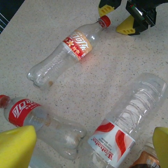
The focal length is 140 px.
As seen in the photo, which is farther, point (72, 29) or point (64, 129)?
point (72, 29)

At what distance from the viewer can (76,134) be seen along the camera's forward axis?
239 millimetres

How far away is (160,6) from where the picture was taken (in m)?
0.347

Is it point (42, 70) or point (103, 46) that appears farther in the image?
point (103, 46)

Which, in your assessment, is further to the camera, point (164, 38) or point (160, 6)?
point (160, 6)

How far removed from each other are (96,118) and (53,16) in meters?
0.393

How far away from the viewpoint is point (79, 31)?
0.325m

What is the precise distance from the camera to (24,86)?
38.7cm

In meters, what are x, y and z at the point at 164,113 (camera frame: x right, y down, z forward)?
(0.148, 0.054, 0.241)

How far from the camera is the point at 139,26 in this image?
0.944ft

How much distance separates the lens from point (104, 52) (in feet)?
1.130

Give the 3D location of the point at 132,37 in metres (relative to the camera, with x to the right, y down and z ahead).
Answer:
(0.123, -0.118, 0.335)

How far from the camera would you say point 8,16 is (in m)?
0.562

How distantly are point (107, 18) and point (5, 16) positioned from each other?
439mm

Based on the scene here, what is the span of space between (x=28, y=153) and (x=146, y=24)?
12.19 inches

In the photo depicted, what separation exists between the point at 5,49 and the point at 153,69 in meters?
0.484

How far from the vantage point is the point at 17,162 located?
7.6 cm

